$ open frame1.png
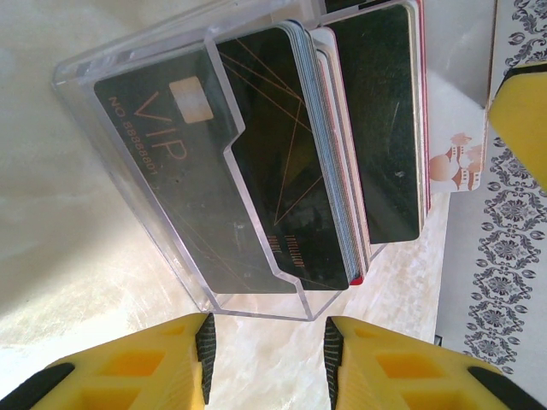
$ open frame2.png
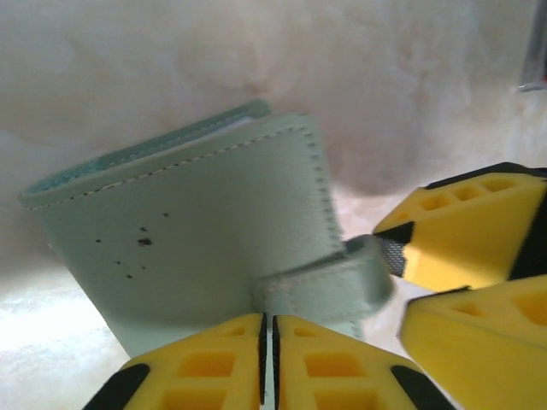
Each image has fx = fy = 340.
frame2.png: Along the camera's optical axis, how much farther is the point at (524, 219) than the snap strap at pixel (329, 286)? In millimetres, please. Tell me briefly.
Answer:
About 27 mm further away.
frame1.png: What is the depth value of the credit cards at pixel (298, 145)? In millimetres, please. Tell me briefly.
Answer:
I'd estimate 85 mm.
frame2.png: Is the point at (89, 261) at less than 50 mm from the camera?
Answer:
no
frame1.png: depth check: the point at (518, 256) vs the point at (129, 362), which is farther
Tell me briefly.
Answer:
The point at (518, 256), it's more distant.
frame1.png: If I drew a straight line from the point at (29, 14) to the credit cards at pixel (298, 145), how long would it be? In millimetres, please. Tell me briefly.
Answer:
Roughly 75 mm in a straight line.
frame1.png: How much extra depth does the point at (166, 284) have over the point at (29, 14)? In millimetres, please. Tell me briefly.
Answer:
It's 45 mm deeper.
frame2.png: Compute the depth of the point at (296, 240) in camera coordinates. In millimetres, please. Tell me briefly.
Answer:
It's about 89 mm away.
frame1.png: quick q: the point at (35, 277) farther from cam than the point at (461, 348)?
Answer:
no
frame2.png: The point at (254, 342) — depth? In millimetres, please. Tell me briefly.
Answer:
72 mm, roughly.
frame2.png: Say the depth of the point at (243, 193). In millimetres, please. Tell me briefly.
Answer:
I'd say 82 mm.
